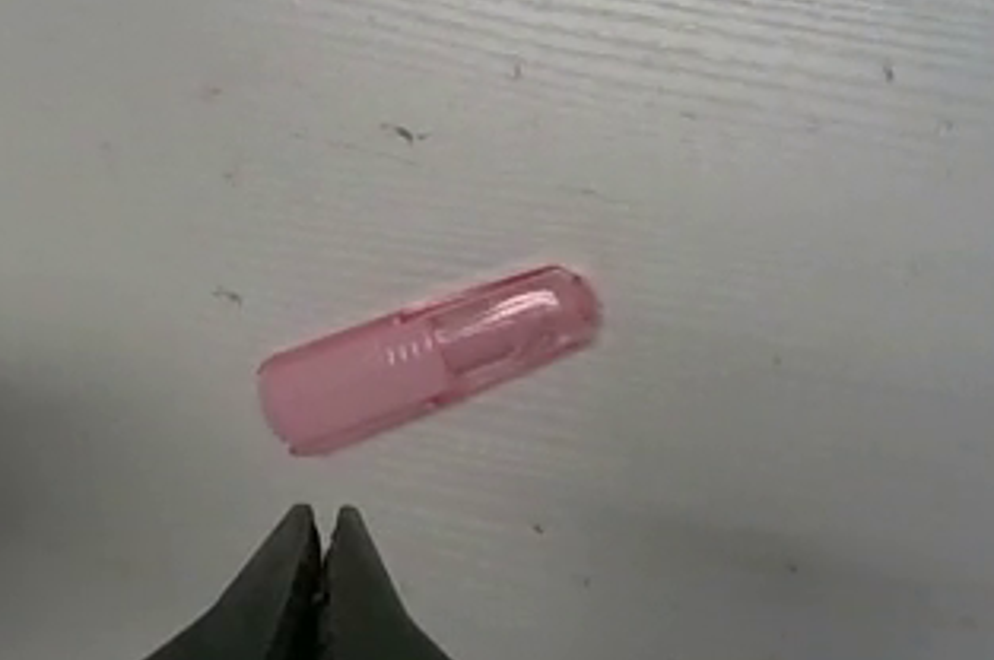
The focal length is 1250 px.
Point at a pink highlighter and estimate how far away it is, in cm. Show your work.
Position in the image: (335, 391)
Edge pixels: (265, 415), (596, 302)
Apparent size = sqrt((596 - 265)^2 + (415 - 302)^2) = 350 px
Real size: about 8.9 cm
Depth = focal length * real size / apparent size = 1250 * 8.9 / 350 = 31.8 cm
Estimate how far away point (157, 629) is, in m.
0.350
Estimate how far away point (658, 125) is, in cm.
28.6
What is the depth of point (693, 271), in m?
0.290
